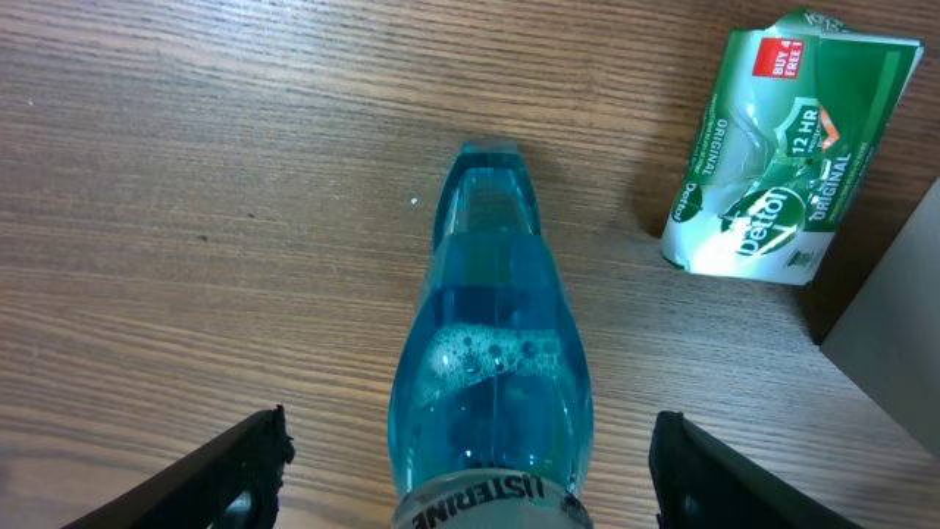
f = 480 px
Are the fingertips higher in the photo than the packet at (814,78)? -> no
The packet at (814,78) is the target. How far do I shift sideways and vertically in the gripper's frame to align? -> 10.9 centimeters to the right, 6.0 centimeters up
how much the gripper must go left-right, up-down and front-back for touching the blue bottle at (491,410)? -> 0.4 centimeters to the right, 2.0 centimeters up, 1.5 centimeters back
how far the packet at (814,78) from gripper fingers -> 15.3 centimeters
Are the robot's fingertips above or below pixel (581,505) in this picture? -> above
